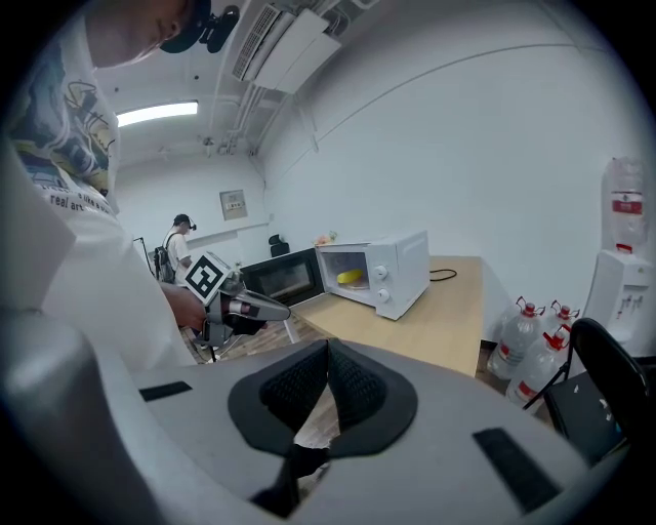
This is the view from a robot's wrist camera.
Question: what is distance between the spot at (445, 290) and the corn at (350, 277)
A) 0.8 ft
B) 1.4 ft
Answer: B)

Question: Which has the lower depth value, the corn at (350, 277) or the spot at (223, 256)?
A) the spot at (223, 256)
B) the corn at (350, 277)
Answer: B)

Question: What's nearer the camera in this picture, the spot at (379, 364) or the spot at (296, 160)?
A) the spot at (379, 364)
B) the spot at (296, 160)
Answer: A)

